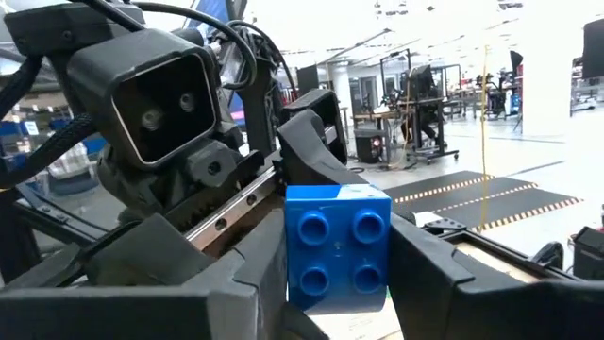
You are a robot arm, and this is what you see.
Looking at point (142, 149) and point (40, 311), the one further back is point (142, 149).
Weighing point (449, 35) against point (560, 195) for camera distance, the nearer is point (560, 195).
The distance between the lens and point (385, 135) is four hundred seventy-six centimetres.
